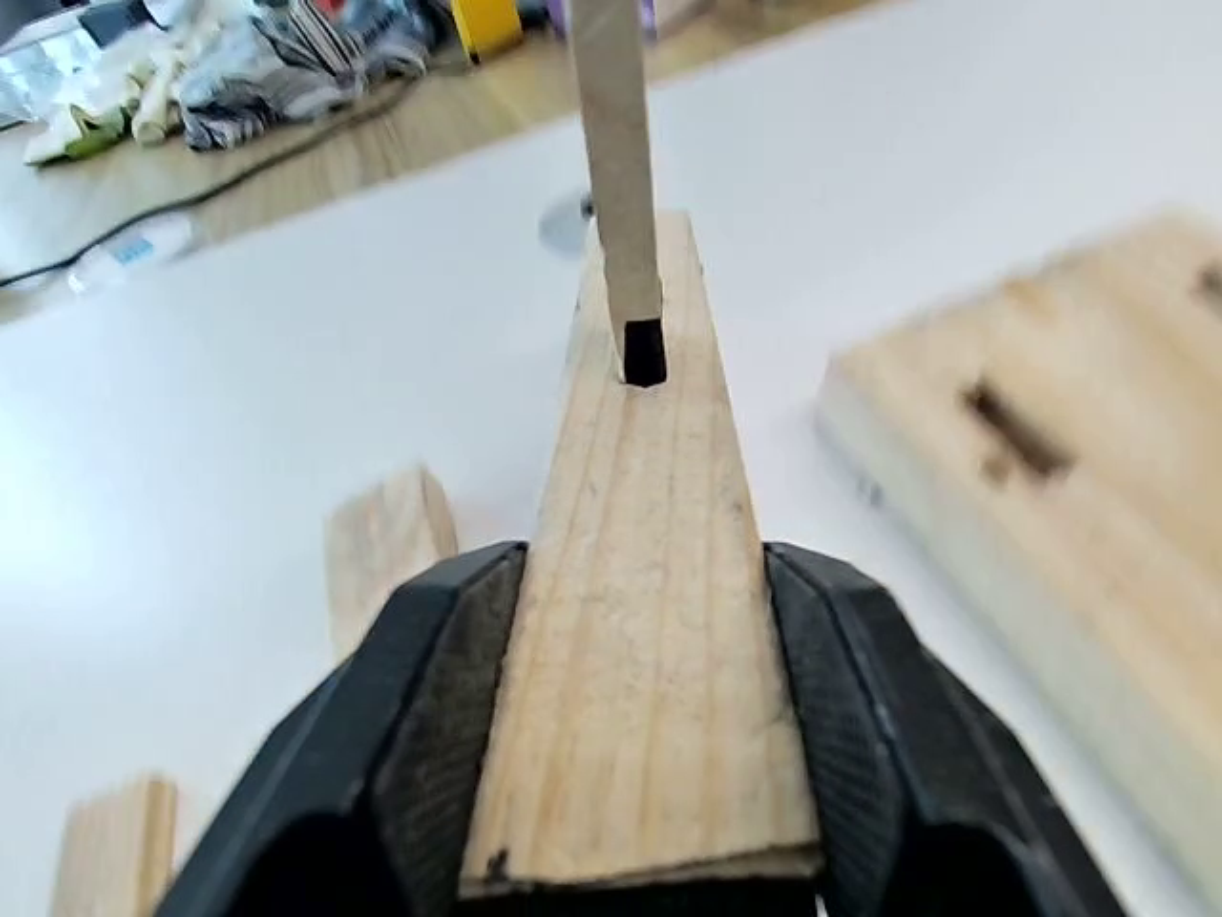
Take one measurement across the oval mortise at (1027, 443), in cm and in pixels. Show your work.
Real size ≈ 3.1 cm
Edges: (967, 390), (1062, 473)
Size in pixels = √((1062 − 967)² + (473 − 390)²) = 126 px
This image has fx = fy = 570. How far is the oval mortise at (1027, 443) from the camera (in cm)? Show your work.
Distance = focal length × real size ÷ size in pixels = 570 × 3.1 ÷ 126 = 14.0 cm
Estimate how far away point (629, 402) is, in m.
0.119
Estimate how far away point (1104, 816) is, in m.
0.124
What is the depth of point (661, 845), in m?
0.064
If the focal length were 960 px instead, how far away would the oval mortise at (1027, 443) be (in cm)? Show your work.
Distance = focal length × real size ÷ size in pixels = 960 × 3.1 ÷ 126 = 23.6 cm
